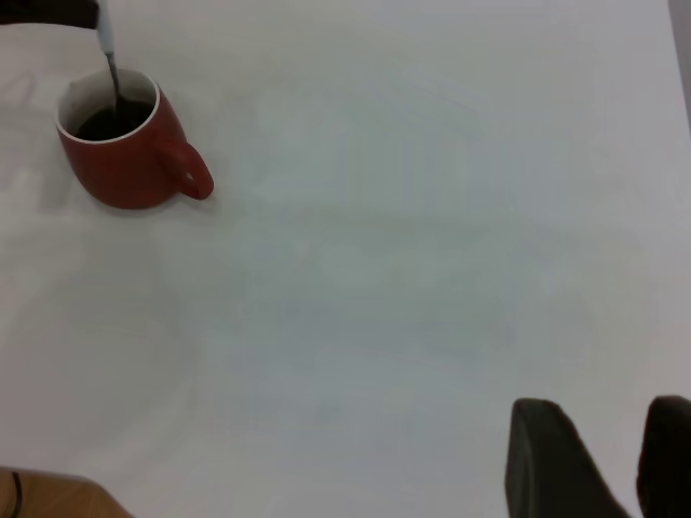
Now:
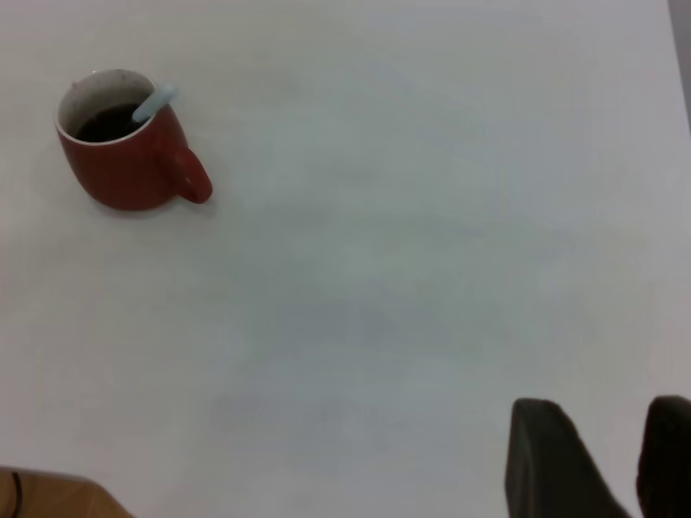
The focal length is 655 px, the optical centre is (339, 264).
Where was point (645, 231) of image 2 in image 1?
[646, 230]
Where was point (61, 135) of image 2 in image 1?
[60, 133]
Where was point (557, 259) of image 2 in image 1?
[558, 258]
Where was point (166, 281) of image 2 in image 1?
[167, 279]
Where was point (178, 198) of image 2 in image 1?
[180, 195]
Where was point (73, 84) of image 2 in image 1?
[72, 84]
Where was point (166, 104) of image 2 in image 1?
[166, 101]
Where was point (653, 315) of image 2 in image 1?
[654, 315]
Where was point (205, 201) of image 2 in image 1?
[207, 198]
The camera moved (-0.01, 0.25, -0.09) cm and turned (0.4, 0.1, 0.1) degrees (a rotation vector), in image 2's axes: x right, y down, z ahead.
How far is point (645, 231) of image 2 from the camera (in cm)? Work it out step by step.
Match in image 1: (646, 230)
Lens distortion: small
Corrected for the turn = (646, 230) rotated by (-0.4, -0.1, -0.1) degrees = (644, 234)
Disparity in y = 234 - 231 = 3 px, too small to triangulate
Depth ~ 57.6 cm
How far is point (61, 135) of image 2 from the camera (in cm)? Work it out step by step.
Match in image 1: (60, 133)
Lens distortion: small
Corrected for the turn = (60, 133) rotated by (-0.4, -0.1, -0.1) degrees = (59, 138)
Disparity in y = 138 - 135 = 3 px, too small to triangulate
Depth ~ 50.9 cm
